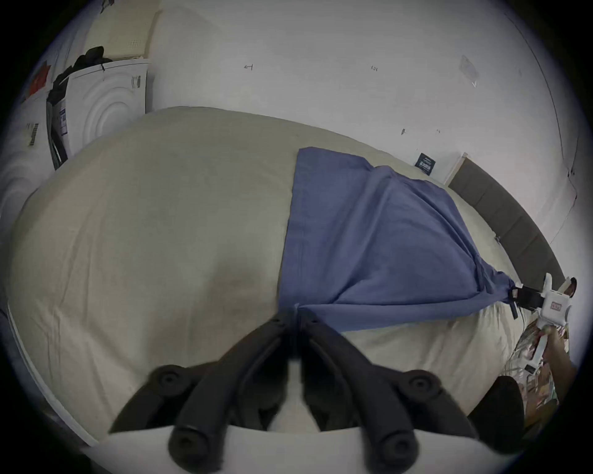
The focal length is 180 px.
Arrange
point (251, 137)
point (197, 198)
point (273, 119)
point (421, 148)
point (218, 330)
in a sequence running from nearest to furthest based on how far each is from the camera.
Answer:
point (218, 330) → point (197, 198) → point (251, 137) → point (273, 119) → point (421, 148)

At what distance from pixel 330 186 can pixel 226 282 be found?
8.70 inches

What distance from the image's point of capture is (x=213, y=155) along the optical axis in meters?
0.31

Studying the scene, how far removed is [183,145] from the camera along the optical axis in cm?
31.9

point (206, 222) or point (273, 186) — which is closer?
point (206, 222)

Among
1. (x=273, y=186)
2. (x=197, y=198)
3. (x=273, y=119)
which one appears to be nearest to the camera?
(x=197, y=198)

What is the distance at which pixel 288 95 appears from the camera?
735 mm

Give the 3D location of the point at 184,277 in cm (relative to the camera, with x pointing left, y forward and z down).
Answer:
(11.0, 14.7, 3.9)

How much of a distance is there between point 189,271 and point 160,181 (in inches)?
7.18

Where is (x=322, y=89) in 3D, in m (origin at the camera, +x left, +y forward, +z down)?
(-0.137, 0.713, -0.792)

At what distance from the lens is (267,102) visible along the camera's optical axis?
759mm

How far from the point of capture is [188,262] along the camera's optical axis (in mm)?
157

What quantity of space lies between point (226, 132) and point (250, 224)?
0.40 meters

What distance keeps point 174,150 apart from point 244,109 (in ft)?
2.32

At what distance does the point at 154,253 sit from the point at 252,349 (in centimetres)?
16.1

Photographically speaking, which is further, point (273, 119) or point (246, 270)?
point (273, 119)

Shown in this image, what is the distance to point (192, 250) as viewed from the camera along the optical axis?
0.547 feet

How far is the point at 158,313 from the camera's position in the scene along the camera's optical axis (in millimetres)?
119

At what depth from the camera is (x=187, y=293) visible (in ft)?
0.45

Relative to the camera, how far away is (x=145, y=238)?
0.15 meters

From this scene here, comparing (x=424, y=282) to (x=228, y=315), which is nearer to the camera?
(x=228, y=315)

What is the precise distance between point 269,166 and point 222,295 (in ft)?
0.86

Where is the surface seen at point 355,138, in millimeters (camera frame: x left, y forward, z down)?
(-350, 911, -597)
